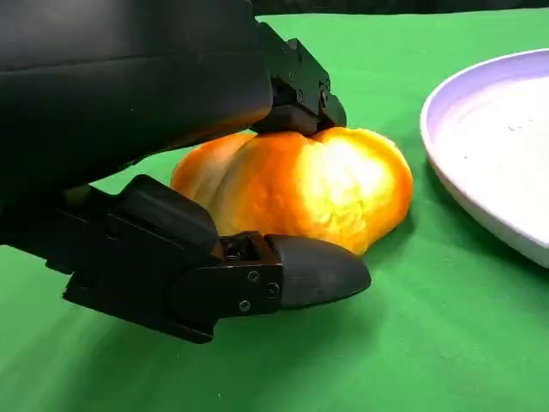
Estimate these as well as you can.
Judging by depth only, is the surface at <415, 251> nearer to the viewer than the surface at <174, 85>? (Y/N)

N.

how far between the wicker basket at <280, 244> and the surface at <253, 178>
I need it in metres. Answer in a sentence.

I can't find the wicker basket in this picture.

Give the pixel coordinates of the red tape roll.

The camera can't see the red tape roll from here.

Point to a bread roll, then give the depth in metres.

<317, 184>, 0.115 m

